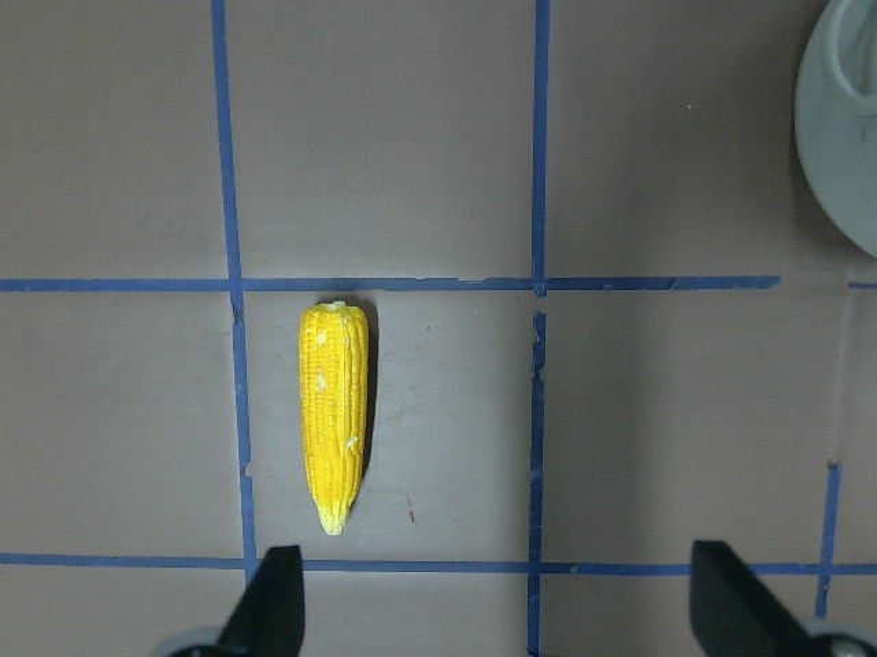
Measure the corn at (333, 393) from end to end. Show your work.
True size ≈ 18.7 cm
Endpoints: (333, 303), (333, 534)
Size in the image = 534 - 303 = 231 px
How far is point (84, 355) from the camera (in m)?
0.52
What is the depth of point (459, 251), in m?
0.50
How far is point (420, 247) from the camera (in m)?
0.50
